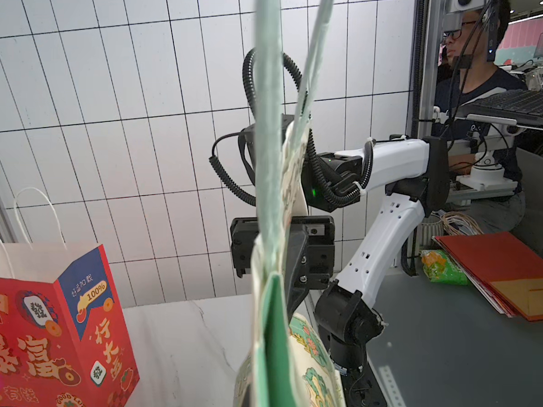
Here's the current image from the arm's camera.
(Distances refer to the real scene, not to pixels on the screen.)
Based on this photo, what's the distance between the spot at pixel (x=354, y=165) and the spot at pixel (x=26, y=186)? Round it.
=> about 73 cm
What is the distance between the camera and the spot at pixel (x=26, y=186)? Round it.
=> about 69 cm
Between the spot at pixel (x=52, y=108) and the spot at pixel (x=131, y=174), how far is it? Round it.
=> about 20 cm
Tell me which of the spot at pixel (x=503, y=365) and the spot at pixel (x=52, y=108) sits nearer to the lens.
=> the spot at pixel (x=503, y=365)
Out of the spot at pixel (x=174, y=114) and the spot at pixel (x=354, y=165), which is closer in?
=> the spot at pixel (x=354, y=165)
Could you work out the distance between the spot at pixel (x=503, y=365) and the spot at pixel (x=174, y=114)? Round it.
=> about 77 cm
